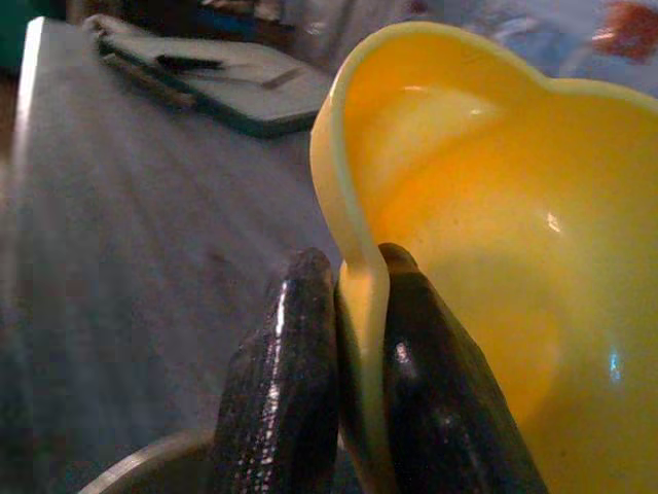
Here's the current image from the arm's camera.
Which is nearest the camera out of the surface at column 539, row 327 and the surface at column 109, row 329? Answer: The surface at column 539, row 327
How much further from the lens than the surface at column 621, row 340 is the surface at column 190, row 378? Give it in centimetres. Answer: 5.6 centimetres
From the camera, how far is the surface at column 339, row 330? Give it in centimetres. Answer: 6.9 centimetres
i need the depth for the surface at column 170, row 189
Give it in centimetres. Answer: 30.3 centimetres
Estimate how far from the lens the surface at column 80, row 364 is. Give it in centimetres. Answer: 17.7 centimetres
